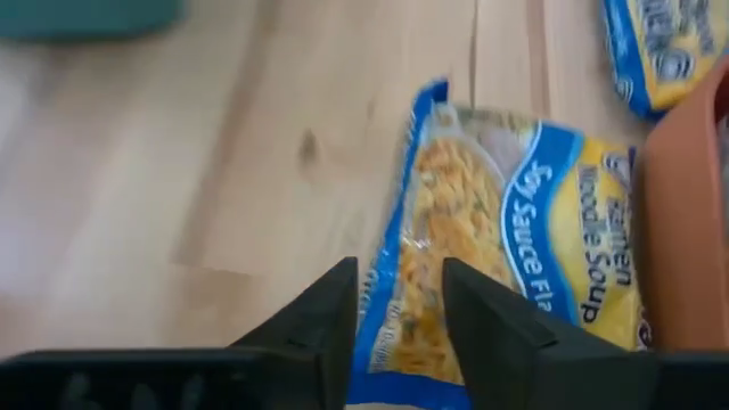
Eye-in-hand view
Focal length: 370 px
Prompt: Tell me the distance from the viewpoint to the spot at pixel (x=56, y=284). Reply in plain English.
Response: The spot at pixel (x=56, y=284) sits 15.3cm from the camera.

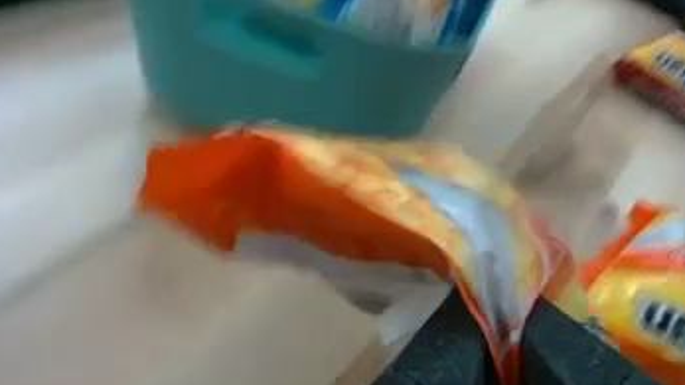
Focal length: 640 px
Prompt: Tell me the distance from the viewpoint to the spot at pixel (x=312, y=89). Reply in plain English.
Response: The spot at pixel (x=312, y=89) sits 23.5cm from the camera.

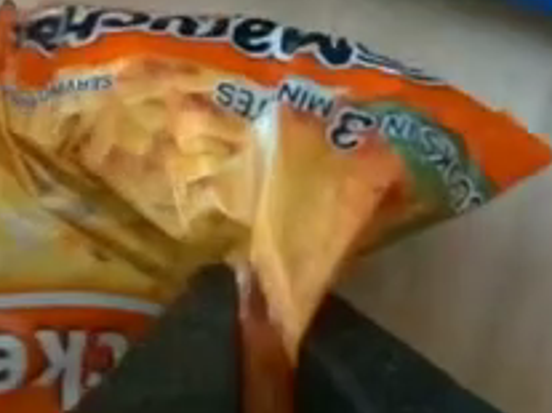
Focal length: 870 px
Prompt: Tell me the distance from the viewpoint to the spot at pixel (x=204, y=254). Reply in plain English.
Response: The spot at pixel (x=204, y=254) sits 10.4cm from the camera.

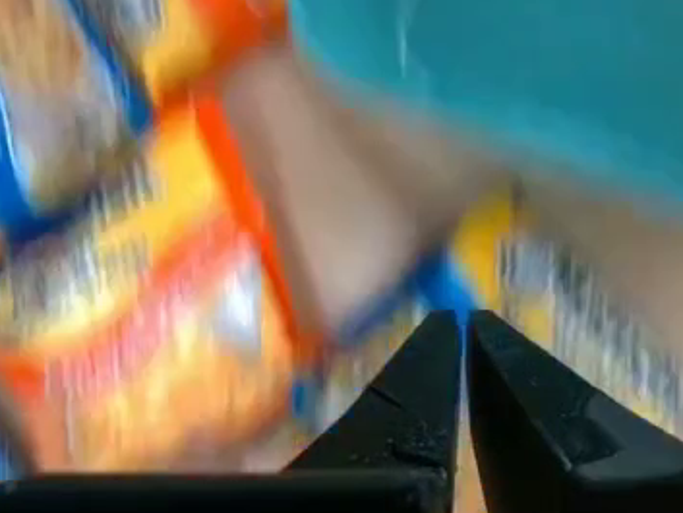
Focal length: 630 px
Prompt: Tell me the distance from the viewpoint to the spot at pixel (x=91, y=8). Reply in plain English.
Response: The spot at pixel (x=91, y=8) sits 24.5cm from the camera.

